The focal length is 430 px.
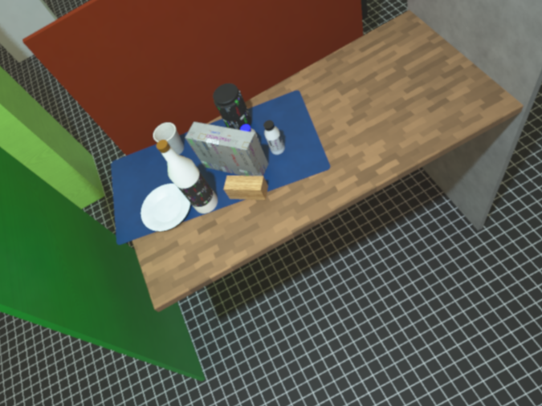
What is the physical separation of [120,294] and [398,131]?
1047 mm

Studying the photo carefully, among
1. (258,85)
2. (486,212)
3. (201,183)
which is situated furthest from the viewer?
(258,85)

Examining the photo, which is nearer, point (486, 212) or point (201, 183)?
point (201, 183)

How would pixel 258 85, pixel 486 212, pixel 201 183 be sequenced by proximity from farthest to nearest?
1. pixel 258 85
2. pixel 486 212
3. pixel 201 183

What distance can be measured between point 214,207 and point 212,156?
154 mm

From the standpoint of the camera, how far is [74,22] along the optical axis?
1.397 metres

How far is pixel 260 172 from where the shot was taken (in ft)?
4.258

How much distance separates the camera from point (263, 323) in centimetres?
190.9

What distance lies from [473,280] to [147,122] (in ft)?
4.914

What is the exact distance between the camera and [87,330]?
1134 millimetres

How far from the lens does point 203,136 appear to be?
124.4 cm

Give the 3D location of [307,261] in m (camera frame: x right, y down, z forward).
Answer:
(0.169, 0.268, 2.003)

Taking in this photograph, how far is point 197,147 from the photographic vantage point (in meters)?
1.283

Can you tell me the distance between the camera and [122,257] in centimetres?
167.0

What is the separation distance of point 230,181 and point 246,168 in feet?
0.206

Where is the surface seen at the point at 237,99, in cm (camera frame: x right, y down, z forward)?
(-10.3, -31.4, 131.8)

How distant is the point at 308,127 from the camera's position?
1.368m

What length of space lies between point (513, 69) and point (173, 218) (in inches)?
40.71

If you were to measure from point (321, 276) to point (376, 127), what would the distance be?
853 mm

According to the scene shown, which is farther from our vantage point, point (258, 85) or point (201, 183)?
point (258, 85)

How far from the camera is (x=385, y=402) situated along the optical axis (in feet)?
5.417

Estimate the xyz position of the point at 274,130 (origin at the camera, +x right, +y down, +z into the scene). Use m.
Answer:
(0.008, -0.211, 1.265)
